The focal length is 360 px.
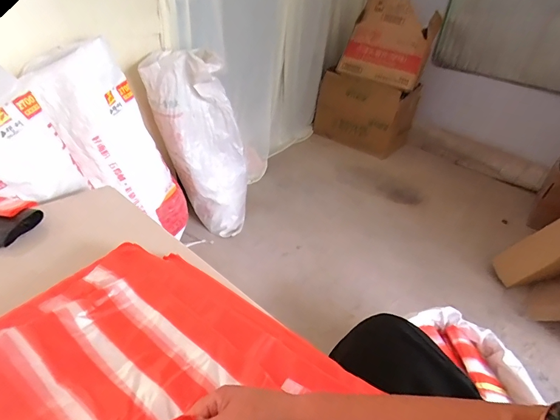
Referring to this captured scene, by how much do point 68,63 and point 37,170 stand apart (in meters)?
0.282

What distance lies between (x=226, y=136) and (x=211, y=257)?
0.460 metres

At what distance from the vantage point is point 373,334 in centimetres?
63.6

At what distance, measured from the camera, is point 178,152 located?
4.262 ft

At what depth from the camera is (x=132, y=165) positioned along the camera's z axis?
1.103 metres

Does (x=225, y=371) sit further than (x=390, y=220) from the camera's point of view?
No

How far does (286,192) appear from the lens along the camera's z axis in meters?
1.878

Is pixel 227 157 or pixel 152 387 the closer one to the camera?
pixel 152 387

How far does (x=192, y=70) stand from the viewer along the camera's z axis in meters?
1.129

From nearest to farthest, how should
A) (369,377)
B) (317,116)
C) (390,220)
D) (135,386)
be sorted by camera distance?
(135,386), (369,377), (390,220), (317,116)

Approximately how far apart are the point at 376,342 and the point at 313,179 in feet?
4.672

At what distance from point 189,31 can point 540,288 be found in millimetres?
1620

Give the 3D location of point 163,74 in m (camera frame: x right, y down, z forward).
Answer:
(-0.366, -0.427, 1.142)

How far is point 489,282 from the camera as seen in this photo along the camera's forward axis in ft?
4.883

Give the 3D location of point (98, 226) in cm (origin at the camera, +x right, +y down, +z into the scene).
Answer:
(-39.4, 3.6, 78.6)

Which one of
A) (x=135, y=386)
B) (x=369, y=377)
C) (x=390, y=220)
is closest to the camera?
(x=135, y=386)

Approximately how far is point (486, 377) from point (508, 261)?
0.731 metres

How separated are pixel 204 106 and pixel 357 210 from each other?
0.970 meters

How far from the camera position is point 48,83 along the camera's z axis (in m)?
0.924

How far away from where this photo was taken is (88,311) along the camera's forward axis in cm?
54.8

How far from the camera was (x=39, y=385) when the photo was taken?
0.454 m

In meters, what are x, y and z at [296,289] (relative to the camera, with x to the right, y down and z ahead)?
(0.063, 0.301, 1.367)

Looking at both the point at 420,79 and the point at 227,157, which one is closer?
the point at 227,157
